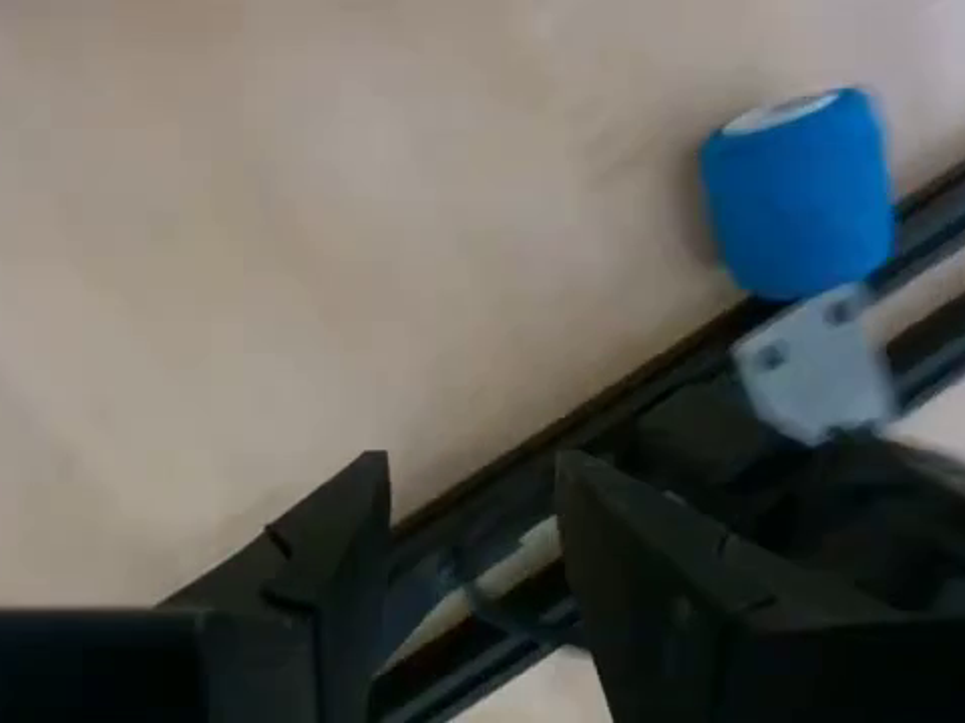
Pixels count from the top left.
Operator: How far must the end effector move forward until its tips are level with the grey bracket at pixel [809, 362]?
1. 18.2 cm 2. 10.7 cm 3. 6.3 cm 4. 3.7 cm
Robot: 2. 10.7 cm
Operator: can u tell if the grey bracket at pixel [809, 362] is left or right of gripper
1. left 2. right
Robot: 2. right
